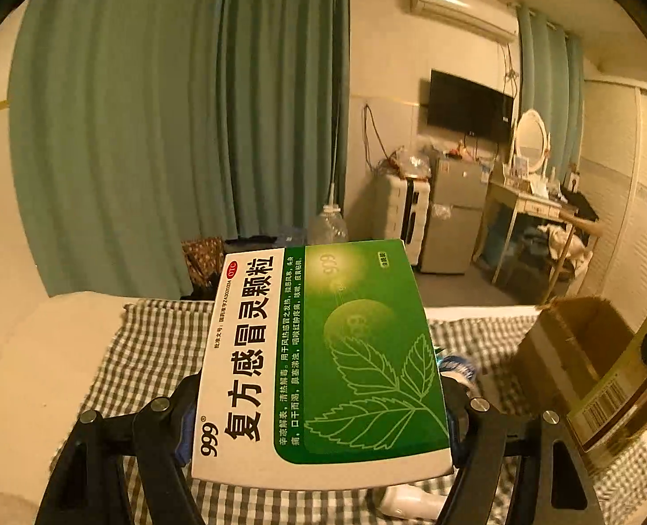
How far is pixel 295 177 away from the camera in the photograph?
196.4 centimetres

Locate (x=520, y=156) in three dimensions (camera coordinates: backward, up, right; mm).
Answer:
(-1612, 856, 1533)

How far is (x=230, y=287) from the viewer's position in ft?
0.347

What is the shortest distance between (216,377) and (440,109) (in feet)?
6.729

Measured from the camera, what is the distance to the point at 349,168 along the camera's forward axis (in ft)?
6.167

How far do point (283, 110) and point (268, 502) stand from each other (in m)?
2.030

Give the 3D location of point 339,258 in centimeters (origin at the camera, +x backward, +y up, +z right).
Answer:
(-11.0, 0.2, 0.6)

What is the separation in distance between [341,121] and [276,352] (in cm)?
192.9

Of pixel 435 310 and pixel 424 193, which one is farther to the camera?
pixel 424 193

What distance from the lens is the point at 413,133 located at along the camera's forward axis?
1725mm

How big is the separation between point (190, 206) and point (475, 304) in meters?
1.900

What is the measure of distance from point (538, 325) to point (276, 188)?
192.5 cm

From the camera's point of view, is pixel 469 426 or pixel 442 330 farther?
pixel 442 330

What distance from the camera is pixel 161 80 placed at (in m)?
0.926

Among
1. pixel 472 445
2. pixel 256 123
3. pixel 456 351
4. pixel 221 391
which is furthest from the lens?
pixel 256 123

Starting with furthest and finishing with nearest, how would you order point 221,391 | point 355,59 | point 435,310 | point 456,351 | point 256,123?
point 256,123, point 355,59, point 435,310, point 456,351, point 221,391

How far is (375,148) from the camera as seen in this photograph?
5.906 ft

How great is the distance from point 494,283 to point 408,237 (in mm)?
793

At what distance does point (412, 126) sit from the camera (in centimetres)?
170.2

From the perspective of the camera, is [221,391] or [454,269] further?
[454,269]

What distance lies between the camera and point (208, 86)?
1473 mm

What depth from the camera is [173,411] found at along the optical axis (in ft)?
0.216

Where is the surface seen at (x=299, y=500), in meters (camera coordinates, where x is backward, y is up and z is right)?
(-0.222, -0.270, -0.026)
